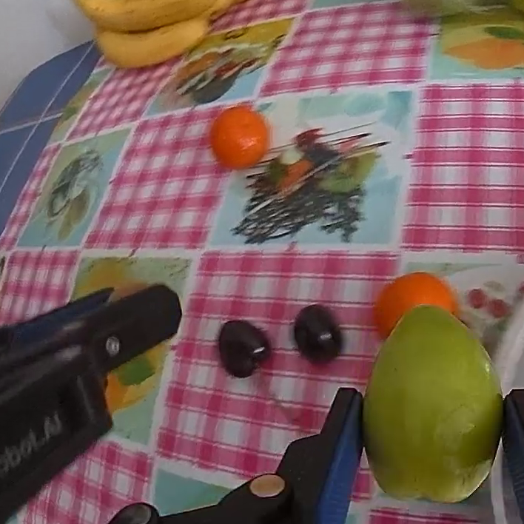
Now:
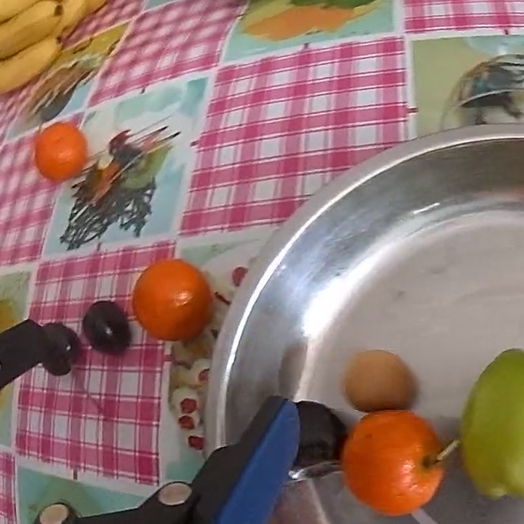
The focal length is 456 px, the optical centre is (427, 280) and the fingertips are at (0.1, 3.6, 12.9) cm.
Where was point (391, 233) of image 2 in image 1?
out of view
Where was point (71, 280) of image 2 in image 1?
[252, 276]
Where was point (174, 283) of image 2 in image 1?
[430, 299]
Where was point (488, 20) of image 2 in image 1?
out of view
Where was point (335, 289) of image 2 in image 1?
out of view
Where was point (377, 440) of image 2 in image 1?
out of view
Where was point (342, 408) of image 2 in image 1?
out of view
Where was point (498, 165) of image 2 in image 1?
out of view
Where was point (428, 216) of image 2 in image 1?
out of view
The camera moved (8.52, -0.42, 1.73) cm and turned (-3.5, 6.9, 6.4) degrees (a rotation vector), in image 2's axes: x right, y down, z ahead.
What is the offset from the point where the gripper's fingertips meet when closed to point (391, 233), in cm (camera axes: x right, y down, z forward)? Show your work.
Match in image 1: out of view, so can't triangulate
Depth by eye ≈ 19.3 cm
Right of the camera = (x − centre x) × depth ÷ focal length = (391 − 427) × 19.3 ÷ 456 = -1.5 cm
Down from the camera = (y − centre y) × depth ÷ focal length = (233 − 280) × 19.3 ÷ 456 = -2.0 cm
Offset = (right, down, depth) − fingertips = (-1.5, -2.0, 19.3) − (0.1, 3.6, 12.9) = (-1.6, -5.6, 6.4) cm
Between the fingers? no
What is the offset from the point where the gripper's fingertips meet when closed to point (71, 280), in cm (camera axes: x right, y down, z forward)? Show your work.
Match in image 1: (252, 276)
Lens distortion: too large to triangulate
Depth by eye ≈ 20.8 cm
Right of the camera ≈ -21.0 cm
Down from the camera ≈ 0.0 cm
Offset = (right, down, depth) − fingertips = (-21.0, 0.0, 20.8) − (0.1, 3.6, 12.9) = (-21.1, -3.6, 7.9) cm
Between the fingers? no
